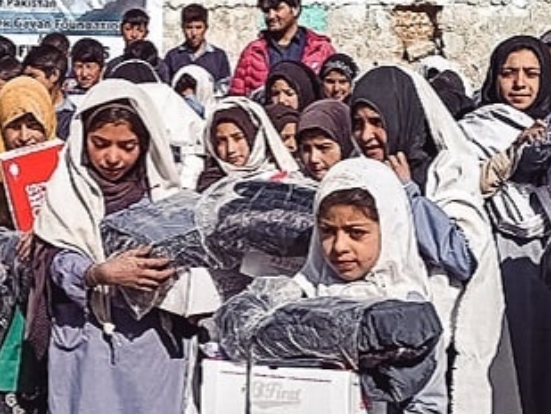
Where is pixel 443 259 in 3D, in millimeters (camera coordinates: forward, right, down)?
(3152, 446, 141)

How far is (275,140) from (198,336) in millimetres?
1034

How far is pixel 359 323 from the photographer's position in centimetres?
244

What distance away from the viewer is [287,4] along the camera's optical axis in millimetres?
6987

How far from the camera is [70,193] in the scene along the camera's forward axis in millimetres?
3208

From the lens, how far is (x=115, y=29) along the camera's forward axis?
821cm

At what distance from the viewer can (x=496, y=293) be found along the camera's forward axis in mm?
3432

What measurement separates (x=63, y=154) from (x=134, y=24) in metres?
4.58

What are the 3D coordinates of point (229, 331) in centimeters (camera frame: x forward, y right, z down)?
(257, -10, 27)

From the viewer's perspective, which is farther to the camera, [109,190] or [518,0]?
[518,0]

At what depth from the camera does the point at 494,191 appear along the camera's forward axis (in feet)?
11.7

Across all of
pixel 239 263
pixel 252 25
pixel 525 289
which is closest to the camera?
pixel 239 263

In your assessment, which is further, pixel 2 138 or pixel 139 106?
pixel 2 138

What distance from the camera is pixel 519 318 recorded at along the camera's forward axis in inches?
152

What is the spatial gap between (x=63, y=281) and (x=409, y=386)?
3.59 feet

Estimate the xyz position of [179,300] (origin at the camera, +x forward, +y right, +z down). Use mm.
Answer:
(3056, -253, 246)

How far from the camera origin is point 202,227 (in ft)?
9.87

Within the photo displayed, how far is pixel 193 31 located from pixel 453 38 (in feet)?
7.01

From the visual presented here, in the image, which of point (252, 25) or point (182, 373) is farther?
point (252, 25)

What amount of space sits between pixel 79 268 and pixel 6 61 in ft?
10.9

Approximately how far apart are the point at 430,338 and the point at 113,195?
1120 millimetres

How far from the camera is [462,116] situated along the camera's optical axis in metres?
4.53

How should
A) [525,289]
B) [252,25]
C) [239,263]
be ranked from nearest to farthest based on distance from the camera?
[239,263], [525,289], [252,25]
